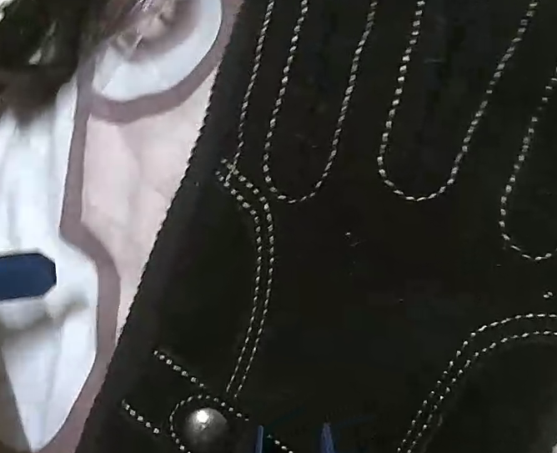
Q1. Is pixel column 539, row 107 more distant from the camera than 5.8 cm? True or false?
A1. true

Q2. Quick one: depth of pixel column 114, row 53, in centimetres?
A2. That's 21.2 cm.

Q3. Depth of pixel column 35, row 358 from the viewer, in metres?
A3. Looks like 0.177 m.

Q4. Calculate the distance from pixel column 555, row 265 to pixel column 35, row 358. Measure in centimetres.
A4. I get 17.8 cm.

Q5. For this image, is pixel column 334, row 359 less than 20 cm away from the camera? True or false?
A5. true

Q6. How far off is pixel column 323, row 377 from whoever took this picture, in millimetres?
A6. It's about 129 mm away.

